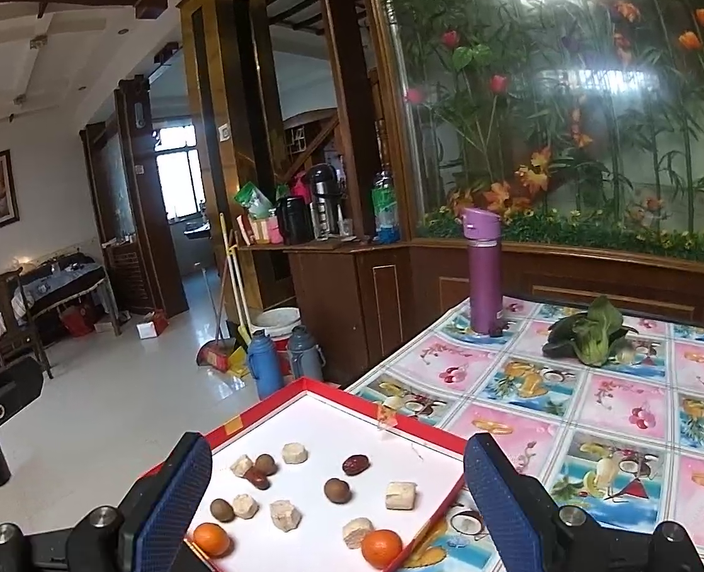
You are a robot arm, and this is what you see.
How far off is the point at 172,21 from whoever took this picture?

227.0 cm

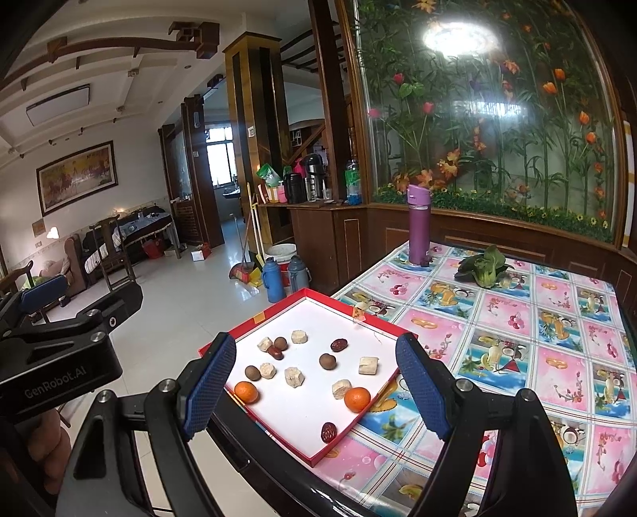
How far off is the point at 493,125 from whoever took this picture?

92.2 cm

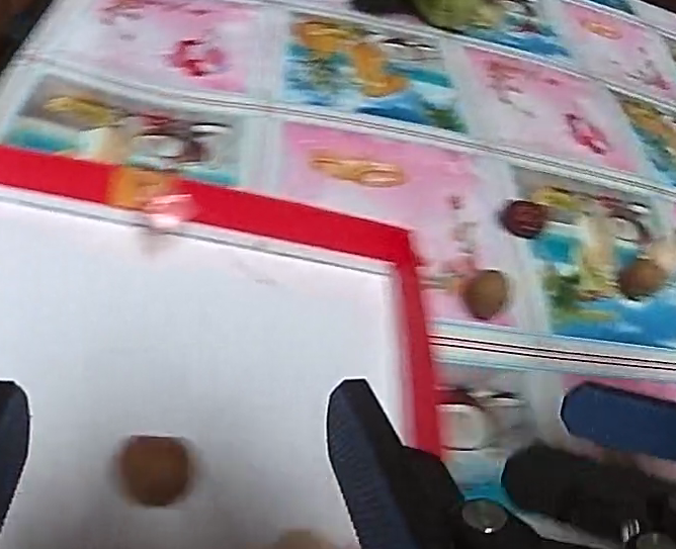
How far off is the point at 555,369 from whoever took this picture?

28.9 cm

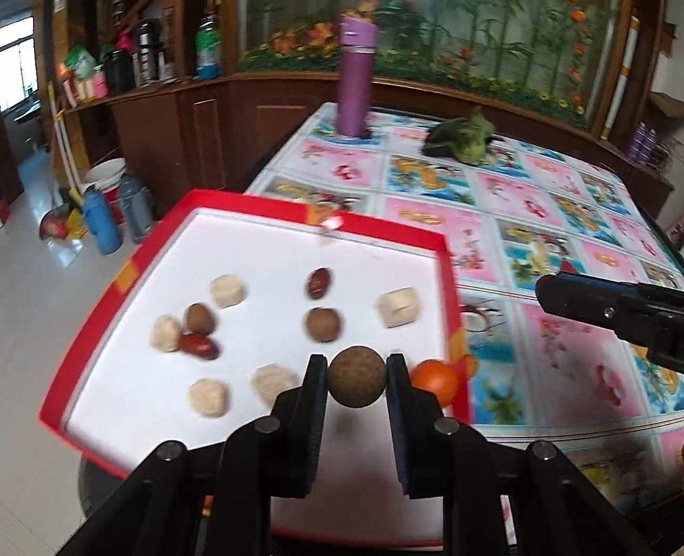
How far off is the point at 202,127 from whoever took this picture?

128.1 cm

